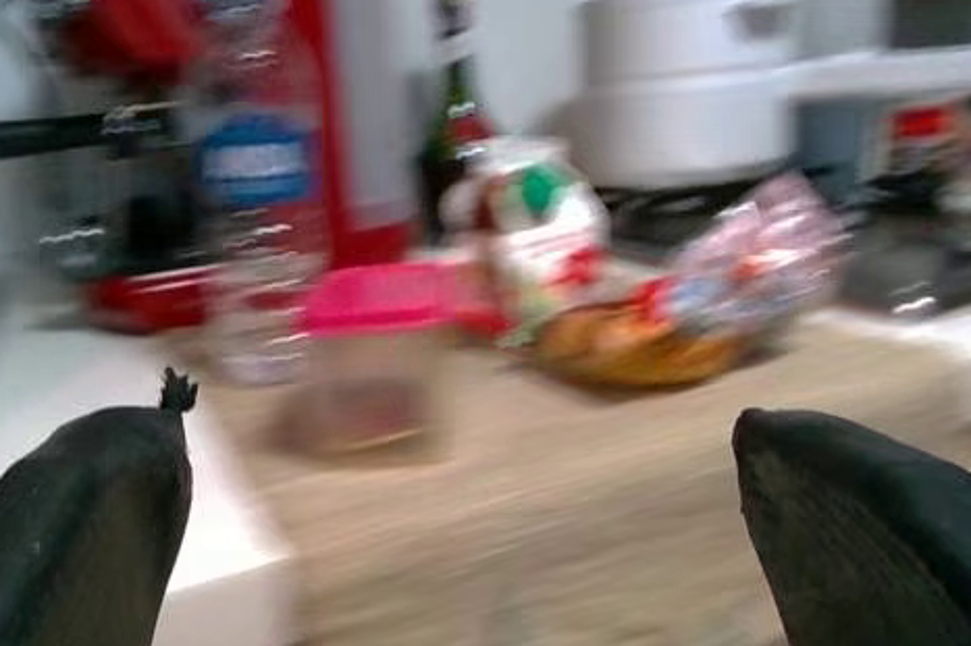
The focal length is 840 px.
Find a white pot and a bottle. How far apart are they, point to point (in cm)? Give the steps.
White pot: pixel (710, 19), depth ≈ 69.8 cm
Bottle: pixel (252, 86), depth ≈ 42.4 cm
Offset in the image plane ≈ 36.3 cm
Depth offset = 69.8 − 42.4 = 27.4 cm
Distance = √(offset in the image plane² + depth offset²) = √(36.3² + 27.4²) = 45.5 cm
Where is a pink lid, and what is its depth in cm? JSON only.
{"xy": [377, 298], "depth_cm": 35.5}
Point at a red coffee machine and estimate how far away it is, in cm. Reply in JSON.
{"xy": [105, 23], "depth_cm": 54.6}
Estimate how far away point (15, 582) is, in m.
0.062
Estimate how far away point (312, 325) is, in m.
0.334
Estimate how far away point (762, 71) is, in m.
0.720
